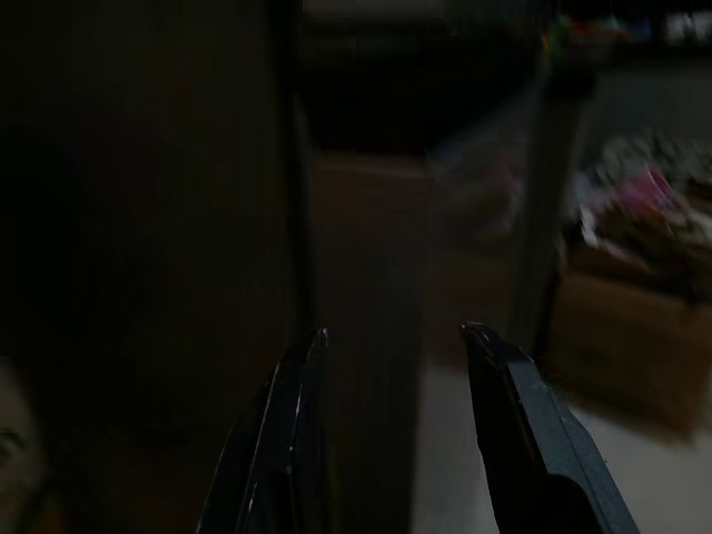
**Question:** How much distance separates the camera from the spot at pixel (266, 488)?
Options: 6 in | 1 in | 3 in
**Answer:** 3 in

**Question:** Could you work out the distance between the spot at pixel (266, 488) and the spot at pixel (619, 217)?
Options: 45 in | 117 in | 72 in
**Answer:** 45 in

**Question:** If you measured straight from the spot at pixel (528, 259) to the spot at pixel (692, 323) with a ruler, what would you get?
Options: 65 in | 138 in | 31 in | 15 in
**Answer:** 15 in

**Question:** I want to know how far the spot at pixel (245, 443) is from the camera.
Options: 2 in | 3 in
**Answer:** 3 in

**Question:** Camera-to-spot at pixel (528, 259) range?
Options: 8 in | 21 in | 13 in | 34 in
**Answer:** 34 in

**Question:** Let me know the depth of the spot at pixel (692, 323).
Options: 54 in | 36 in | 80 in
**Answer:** 36 in

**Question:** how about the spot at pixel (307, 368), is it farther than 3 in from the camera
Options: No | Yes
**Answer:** Yes

